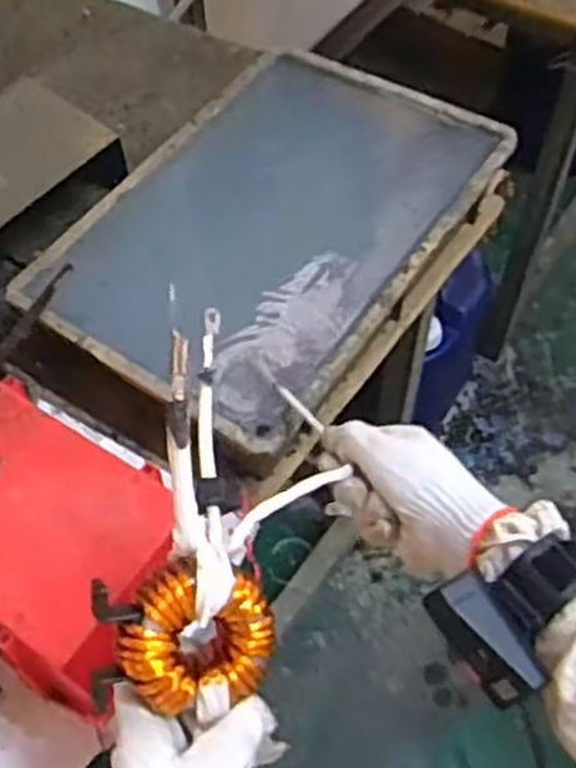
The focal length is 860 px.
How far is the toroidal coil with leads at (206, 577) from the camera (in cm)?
45.9
